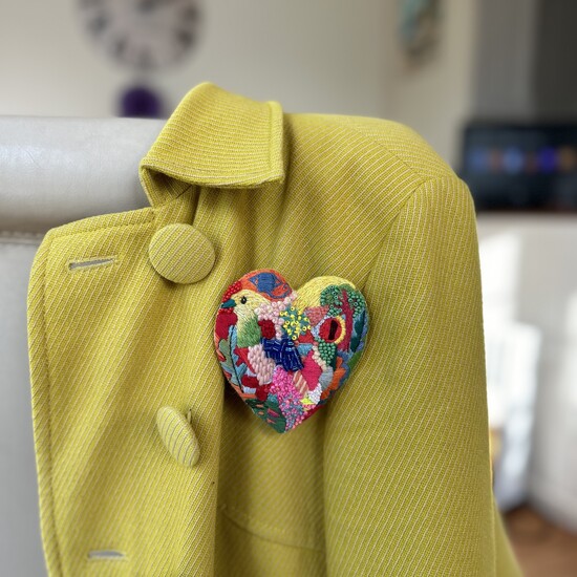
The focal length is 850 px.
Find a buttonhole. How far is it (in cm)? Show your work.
Location: (90, 262)
Edge pixels: (68, 265), (114, 259)
Apparent span = √((114 - 68)² + (265 - 259)²) = 46 px
Actual span ≈ 2.3 cm
Distance from the camera = focal length × actual span / apparent span = 850 × 2.3 / 46 = 42.5 cm
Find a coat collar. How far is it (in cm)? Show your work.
Location: (214, 145)
Edge pixels: (139, 171), (282, 121)
Apparent span = √((282 - 139)² + (171 - 121)²) = 151 px
Actual span ≈ 7.5 cm
Distance from the camera = focal length × actual span / apparent span = 850 × 7.5 / 151 = 42.2 cm
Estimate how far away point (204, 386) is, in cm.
42.0
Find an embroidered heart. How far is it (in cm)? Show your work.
Location: (290, 342)
Edge pixels: (239, 394), (348, 281)
Apparent span = √((348 - 239)² + (394 - 281)²) = 157 px
Actual span ≈ 7.7 cm
Distance from the camera = focal length × actual span / apparent span = 850 × 7.7 / 157 = 41.7 cm
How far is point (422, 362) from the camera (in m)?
0.412
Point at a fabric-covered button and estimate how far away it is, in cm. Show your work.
Location: (182, 253)
Edge pixels: (152, 239), (211, 268)
Apparent span = √((211 - 152)² + (268 - 239)²) = 66 px
Actual span ≈ 3.2 cm
Distance from the camera = focal length × actual span / apparent span = 850 × 3.2 / 66 = 41.2 cm
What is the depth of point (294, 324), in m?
0.417
